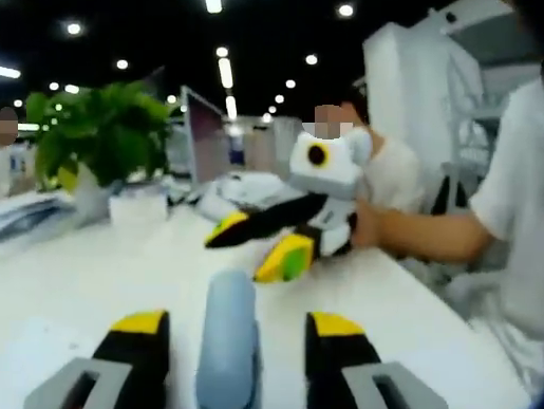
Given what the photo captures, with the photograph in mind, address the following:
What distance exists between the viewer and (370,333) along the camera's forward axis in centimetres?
12.8

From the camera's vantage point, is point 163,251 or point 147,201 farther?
point 147,201

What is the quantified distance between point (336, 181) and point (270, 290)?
0.387ft

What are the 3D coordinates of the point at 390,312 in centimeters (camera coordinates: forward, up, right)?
(14.9, -8.5, 9.9)

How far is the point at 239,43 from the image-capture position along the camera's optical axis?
3100 millimetres

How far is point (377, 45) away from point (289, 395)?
3219 millimetres

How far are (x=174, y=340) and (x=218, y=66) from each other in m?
4.79

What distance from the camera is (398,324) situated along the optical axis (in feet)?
0.44

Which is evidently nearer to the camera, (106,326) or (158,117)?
(106,326)

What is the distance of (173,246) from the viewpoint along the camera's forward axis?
0.827ft

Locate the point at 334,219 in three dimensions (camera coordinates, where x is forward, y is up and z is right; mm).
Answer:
(191, -13, 55)

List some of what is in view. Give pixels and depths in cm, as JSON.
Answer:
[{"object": "punch", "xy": [227, 340], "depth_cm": 6.5}, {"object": "potted plant", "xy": [104, 144], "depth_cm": 26.1}]

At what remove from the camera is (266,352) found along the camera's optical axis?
0.371ft

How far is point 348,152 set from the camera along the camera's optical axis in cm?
20.7

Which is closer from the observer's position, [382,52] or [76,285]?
[76,285]

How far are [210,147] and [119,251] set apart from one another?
40.4 cm

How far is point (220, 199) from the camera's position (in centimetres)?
37.2

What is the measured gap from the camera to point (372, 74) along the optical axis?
2.42 m
